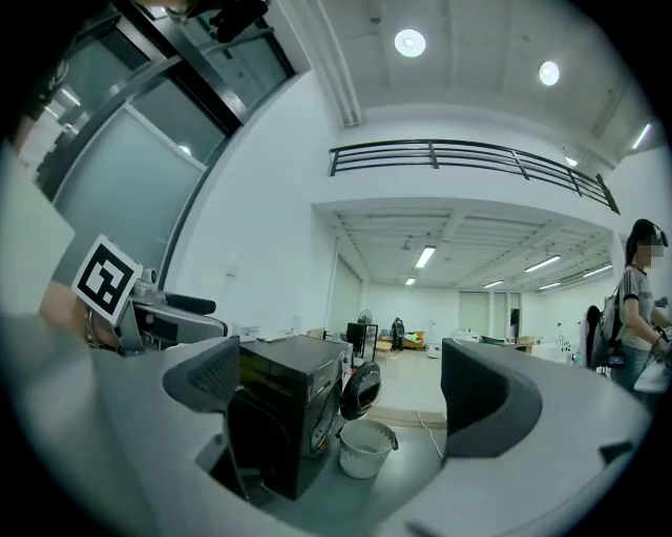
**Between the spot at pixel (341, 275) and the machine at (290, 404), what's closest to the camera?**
That would be the machine at (290, 404).

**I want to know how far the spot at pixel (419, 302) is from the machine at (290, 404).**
Approximately 6.52 meters.

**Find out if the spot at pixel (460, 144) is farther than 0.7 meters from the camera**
Yep

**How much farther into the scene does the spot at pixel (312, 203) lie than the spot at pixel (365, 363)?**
by 1.01 meters

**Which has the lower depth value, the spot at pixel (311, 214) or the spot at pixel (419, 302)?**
The spot at pixel (311, 214) is the nearer one.

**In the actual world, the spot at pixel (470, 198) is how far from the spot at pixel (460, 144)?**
The distance is about 1.27 meters.

